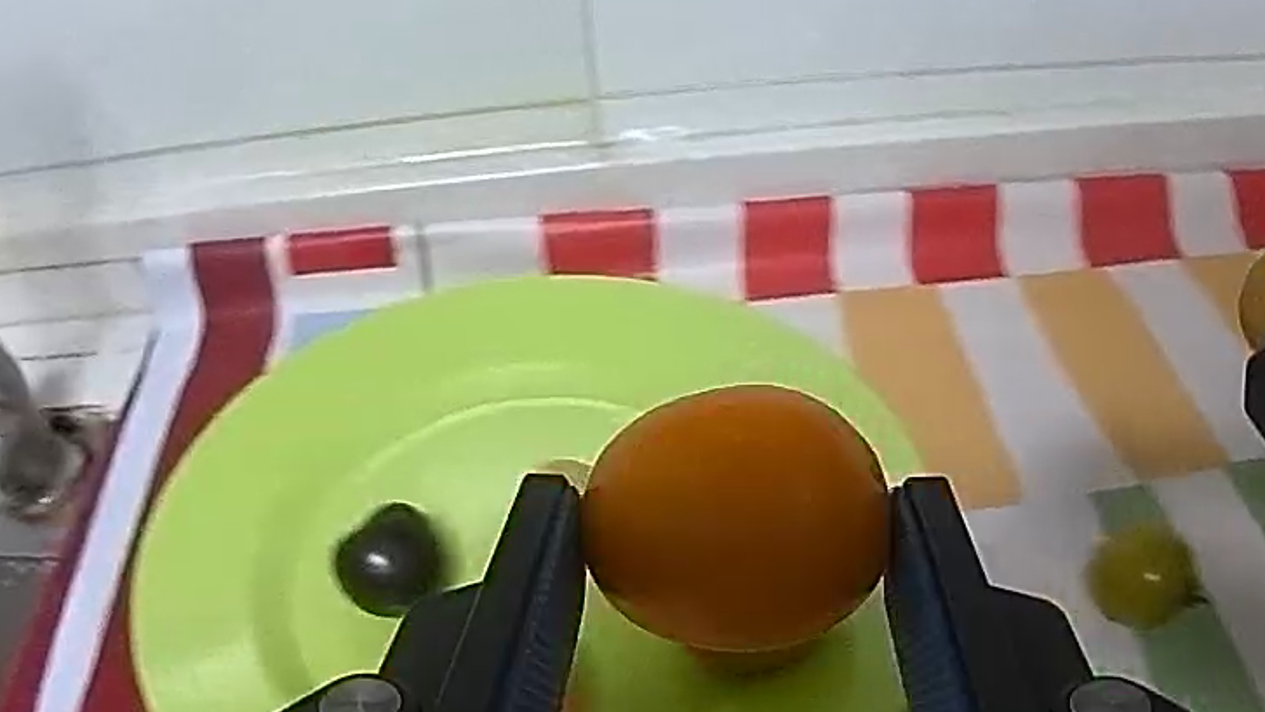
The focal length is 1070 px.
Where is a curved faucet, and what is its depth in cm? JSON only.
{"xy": [6, 446], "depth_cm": 28.6}
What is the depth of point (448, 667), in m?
0.09
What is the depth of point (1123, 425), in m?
0.32
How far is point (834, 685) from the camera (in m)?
0.23
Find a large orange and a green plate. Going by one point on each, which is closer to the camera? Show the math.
Large orange: pixel (740, 509), depth ≈ 10.8 cm
Green plate: pixel (441, 399), depth ≈ 32.3 cm
Compare the depths: 10.8 < 32.3
Closer to the camera: large orange
